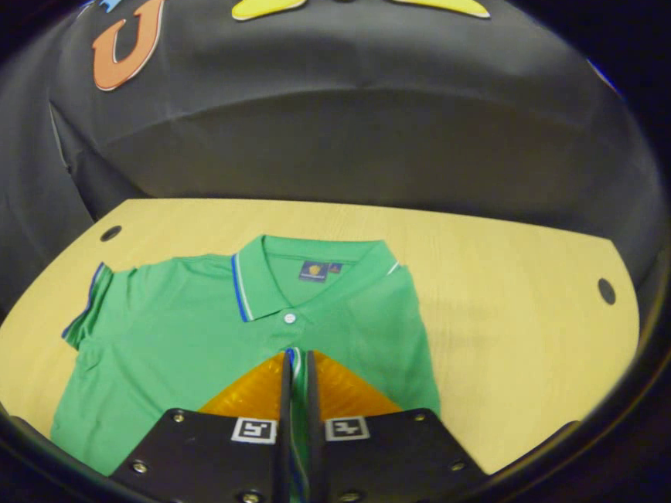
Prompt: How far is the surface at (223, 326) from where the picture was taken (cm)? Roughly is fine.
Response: 19 cm

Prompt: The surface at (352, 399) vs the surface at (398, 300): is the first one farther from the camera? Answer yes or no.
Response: no

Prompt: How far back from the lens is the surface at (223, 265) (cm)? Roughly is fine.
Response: 25 cm

